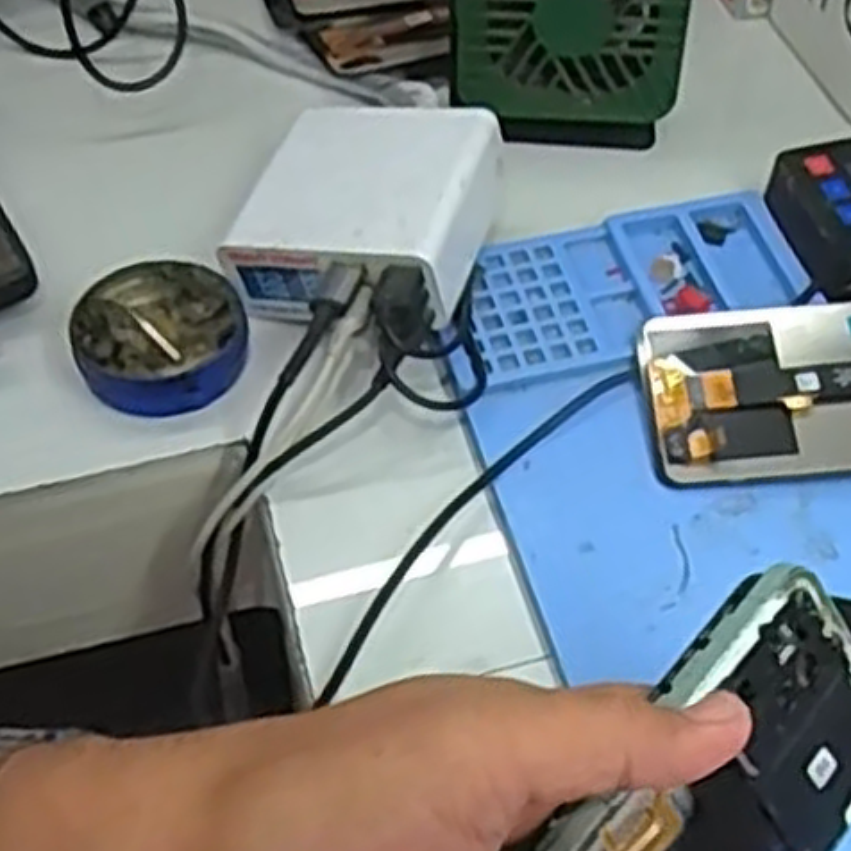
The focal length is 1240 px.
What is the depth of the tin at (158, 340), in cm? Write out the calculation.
Opposite edges: (68, 339), (248, 339)
Real size ~ 6.7 cm
Size in pixels = 248 - 68 = 180 px
Distance = focal length * real size / size in pixels = 1240 * 6.7 / 180 = 46.2 cm
